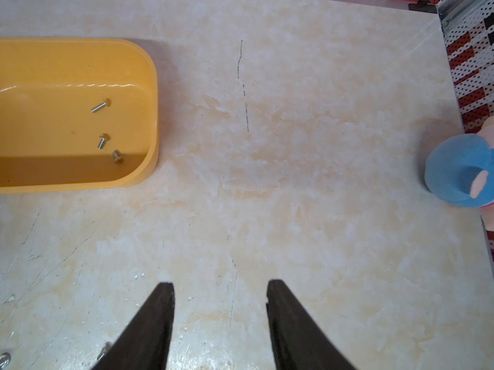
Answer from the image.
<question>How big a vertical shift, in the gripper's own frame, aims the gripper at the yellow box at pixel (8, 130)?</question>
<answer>1.5 cm up</answer>
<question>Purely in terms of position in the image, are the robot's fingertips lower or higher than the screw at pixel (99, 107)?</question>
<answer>Lower</answer>
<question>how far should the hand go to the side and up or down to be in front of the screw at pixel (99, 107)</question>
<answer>16.5 cm left / 3.9 cm up</answer>
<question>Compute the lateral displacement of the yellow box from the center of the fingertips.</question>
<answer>27.7 cm left</answer>
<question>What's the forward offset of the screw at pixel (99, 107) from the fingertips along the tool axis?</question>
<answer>Around 23.8 cm</answer>
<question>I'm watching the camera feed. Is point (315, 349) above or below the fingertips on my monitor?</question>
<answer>Below</answer>
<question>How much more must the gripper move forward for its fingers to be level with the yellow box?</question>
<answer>Around 21.1 cm</answer>
